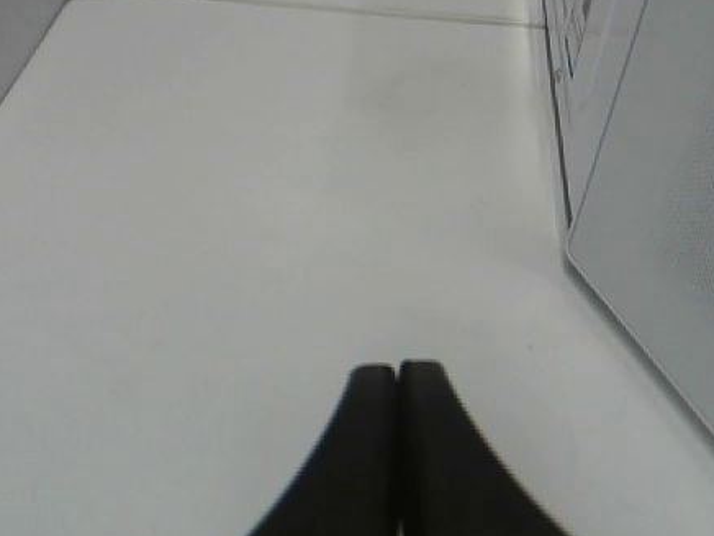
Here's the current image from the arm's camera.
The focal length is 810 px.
Please determine how far apart the point at (0, 231) and the point at (601, 135) are.
1: 316 mm
2: 2859 mm
3: 659 mm
4: 1372 mm
1
please estimate depth for the point at (202, 481)
1: 357 mm
2: 47 mm
3: 182 mm
4: 93 mm
1
Has the point at (601, 135) got more than 600 mm of space between it and the camera?
1: No
2: Yes
1
In three-dimensional space, how far apart are the point at (256, 454) and the point at (202, 481)?
1: 13 mm
2: 7 mm
3: 25 mm
4: 48 mm
3
the point at (533, 86) vs the point at (234, 223), which is further away
1: the point at (533, 86)
2: the point at (234, 223)
1
please estimate depth for the point at (0, 231)
1: 1493 mm
2: 2736 mm
3: 814 mm
4: 444 mm
4
Guess how far the point at (256, 454) is from the lens.
1: 365 mm
2: 1953 mm
3: 639 mm
4: 1117 mm
1
